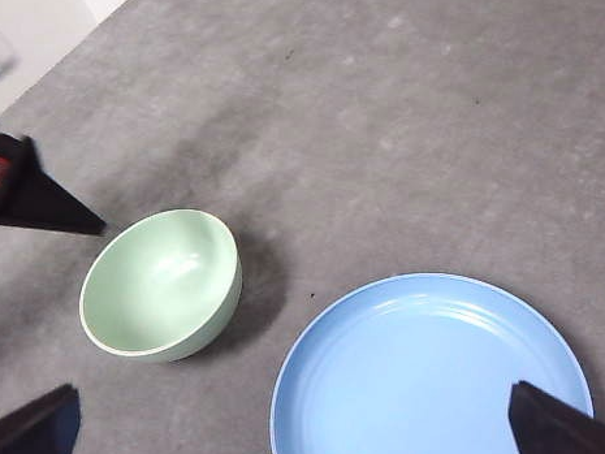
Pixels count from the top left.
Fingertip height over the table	27.9 cm
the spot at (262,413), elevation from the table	0.0 cm
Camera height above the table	39.2 cm
